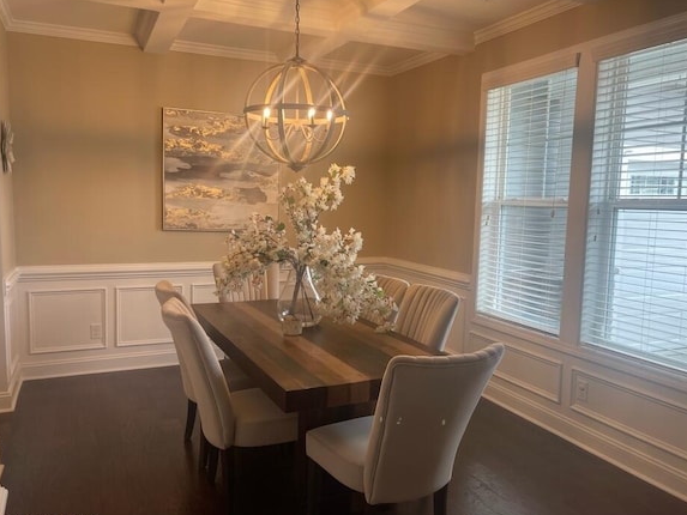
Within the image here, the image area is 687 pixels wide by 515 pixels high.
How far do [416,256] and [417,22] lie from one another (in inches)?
78.1

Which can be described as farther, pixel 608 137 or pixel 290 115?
pixel 290 115

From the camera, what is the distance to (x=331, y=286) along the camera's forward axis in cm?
270

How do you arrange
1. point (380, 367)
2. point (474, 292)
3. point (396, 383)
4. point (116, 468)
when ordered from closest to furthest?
1. point (396, 383)
2. point (380, 367)
3. point (116, 468)
4. point (474, 292)

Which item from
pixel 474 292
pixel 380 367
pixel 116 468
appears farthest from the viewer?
pixel 474 292

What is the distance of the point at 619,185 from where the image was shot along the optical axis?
3.24 metres

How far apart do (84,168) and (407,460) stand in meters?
3.58

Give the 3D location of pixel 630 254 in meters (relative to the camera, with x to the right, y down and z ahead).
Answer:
(1.57, -0.02, 3.19)

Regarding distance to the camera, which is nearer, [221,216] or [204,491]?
[204,491]

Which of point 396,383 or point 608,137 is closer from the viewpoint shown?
point 396,383

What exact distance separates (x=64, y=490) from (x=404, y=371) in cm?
192

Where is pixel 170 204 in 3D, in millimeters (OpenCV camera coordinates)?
(-1385, -428, 4784)

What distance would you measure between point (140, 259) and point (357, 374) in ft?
9.95

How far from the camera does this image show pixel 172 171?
187 inches

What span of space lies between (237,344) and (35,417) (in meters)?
1.86

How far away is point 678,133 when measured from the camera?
115 inches

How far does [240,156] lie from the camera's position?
195 inches

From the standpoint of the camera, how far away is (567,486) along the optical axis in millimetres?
2960

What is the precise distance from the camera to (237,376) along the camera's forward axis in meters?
3.14

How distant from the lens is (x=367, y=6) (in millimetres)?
3474

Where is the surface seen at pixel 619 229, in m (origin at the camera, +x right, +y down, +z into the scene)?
(1.54, -0.16, 3.26)

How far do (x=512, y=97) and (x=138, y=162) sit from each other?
2875mm

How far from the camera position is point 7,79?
4.24m
